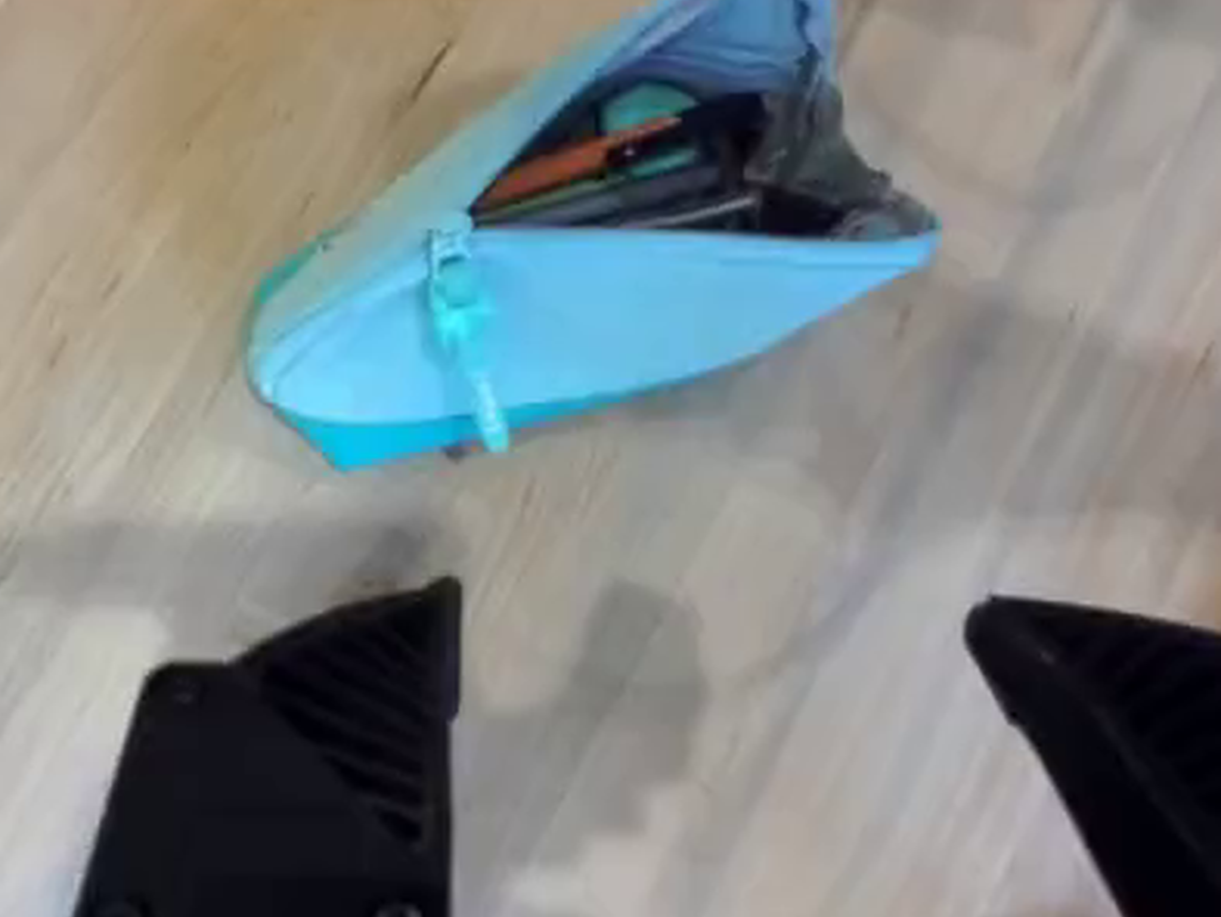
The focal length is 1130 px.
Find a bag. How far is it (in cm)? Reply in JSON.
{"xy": [447, 333], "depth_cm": 34.2}
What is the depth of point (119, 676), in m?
0.39
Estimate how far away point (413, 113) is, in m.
0.43
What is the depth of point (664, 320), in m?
0.37
